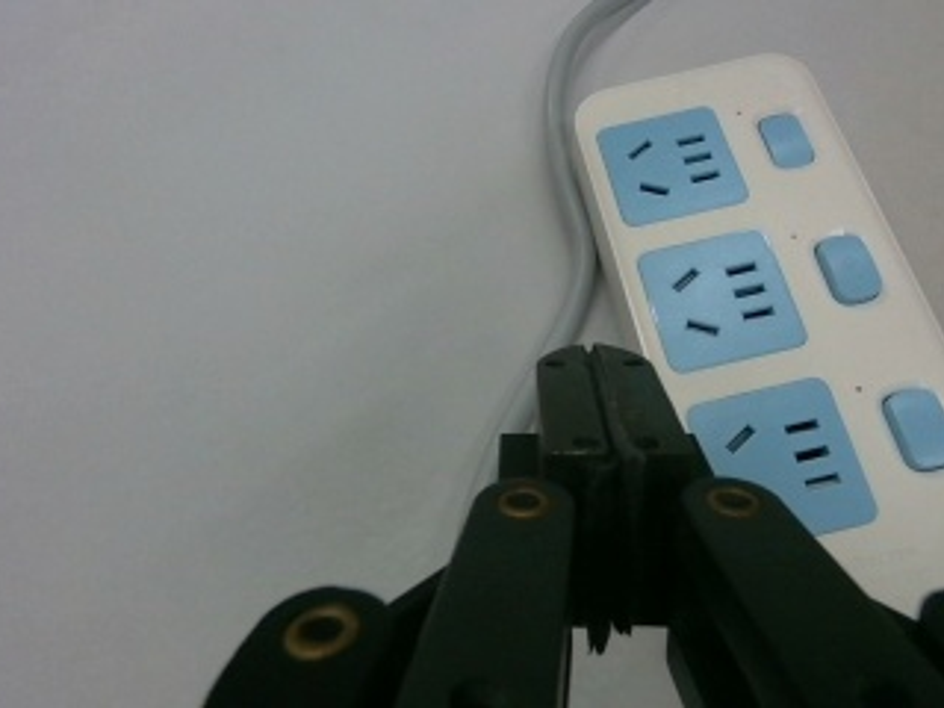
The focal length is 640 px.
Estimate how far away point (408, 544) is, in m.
0.173
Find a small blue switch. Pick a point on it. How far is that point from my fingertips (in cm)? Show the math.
Where the fingertips would meet: pixel (591, 396), depth ≈ 11.4 cm
Small blue switch: pixel (915, 417), depth ≈ 14.5 cm
Ahead = object depth − fingertip depth = 14.5 − 11.4 = 3.1 cm
Right of the fingertips ≈ 7.7 cm
Down from the fingertips ≈ 0.7 cm
Total distance = √(ahead² + right² + down²) = √(3.1² + 7.7² + 0.7²) = 8.3 cm
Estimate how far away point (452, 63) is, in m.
0.237
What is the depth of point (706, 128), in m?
0.181
